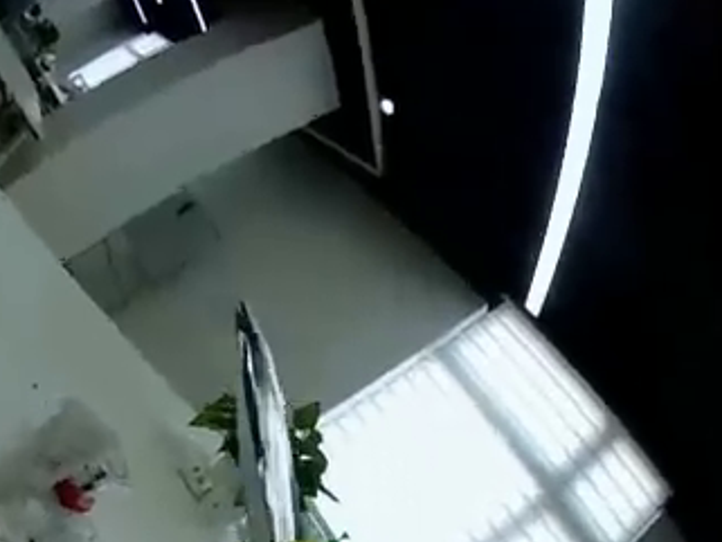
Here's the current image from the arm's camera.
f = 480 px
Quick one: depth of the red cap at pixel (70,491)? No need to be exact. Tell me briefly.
Maybe 0.3 meters.
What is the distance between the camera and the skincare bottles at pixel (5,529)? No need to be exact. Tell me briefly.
It's roughly 0.2 meters from the lens.
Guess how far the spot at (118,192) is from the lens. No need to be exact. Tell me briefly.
The spot at (118,192) sits about 2.6 meters away.
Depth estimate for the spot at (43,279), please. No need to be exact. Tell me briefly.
0.8 meters, roughly.
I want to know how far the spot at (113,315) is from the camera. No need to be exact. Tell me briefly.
Maybe 3.1 meters.
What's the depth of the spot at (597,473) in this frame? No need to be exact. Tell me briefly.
2.3 meters, roughly.
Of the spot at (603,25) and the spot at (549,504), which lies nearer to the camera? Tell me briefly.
The spot at (603,25) is in front.
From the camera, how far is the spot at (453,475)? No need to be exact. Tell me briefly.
Approximately 2.4 meters.
